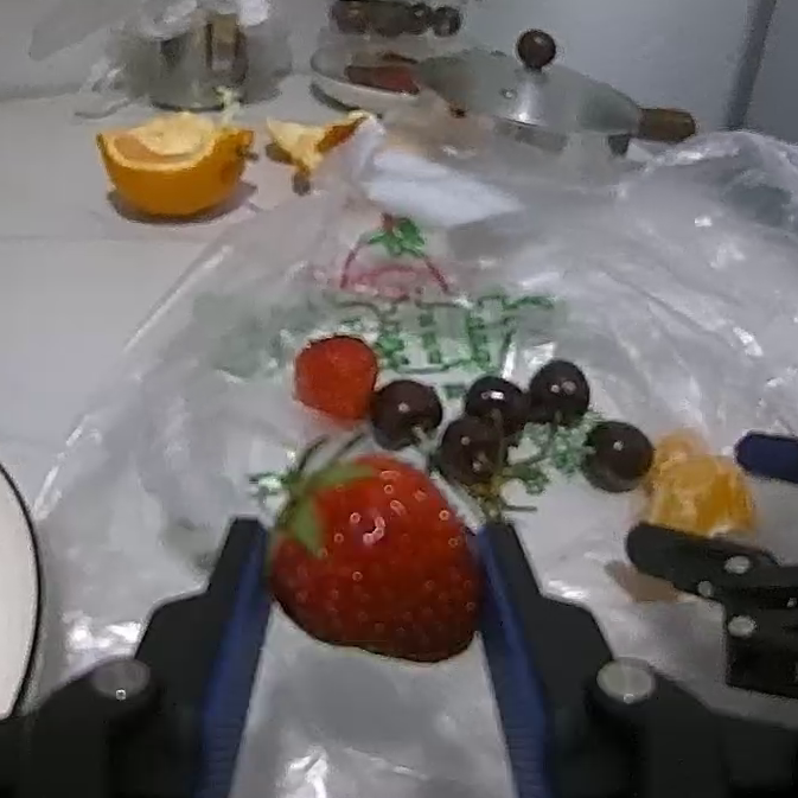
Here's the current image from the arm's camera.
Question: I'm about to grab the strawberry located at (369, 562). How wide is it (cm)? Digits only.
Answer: 3.2

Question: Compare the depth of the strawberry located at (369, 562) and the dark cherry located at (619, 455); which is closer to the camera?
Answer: strawberry

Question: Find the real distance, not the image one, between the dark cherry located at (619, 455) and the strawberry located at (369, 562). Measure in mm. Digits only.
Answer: 193

